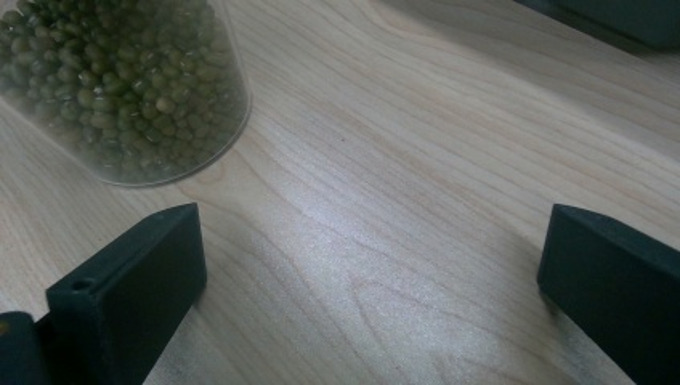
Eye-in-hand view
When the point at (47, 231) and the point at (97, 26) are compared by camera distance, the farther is the point at (47, 231).
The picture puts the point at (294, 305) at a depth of 8.8 cm.
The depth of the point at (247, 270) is 9.2 cm.
